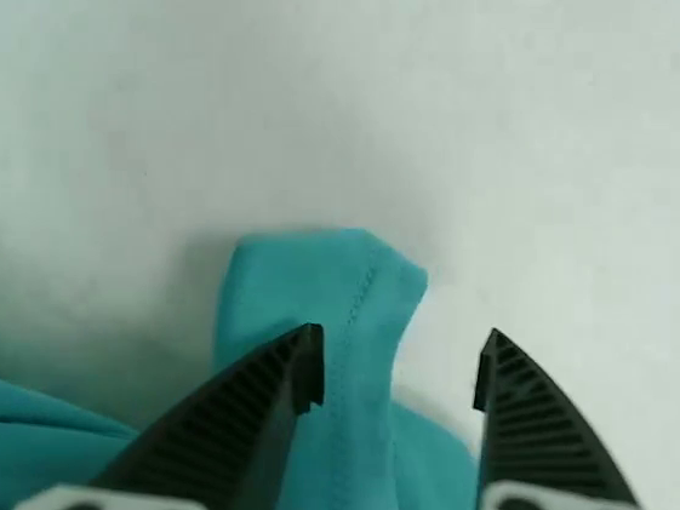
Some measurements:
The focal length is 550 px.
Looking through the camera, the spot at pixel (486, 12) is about 14.9 cm away.
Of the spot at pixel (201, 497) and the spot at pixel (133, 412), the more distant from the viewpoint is the spot at pixel (133, 412).
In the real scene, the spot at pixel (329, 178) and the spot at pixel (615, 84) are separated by 8.2 cm, point to point.
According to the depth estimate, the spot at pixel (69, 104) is 15.2 cm from the camera.
